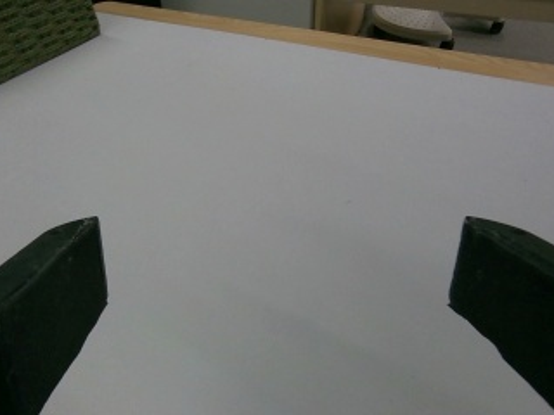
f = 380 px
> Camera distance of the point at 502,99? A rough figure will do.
approximately 347 mm
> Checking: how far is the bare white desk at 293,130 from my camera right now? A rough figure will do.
approximately 322 mm
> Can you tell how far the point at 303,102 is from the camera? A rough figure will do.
approximately 353 mm
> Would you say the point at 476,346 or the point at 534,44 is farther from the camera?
the point at 534,44
